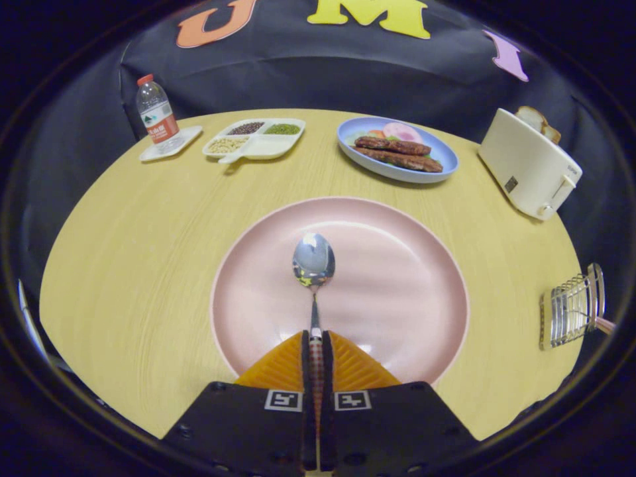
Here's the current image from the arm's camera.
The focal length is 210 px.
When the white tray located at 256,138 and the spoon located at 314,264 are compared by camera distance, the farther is the white tray.
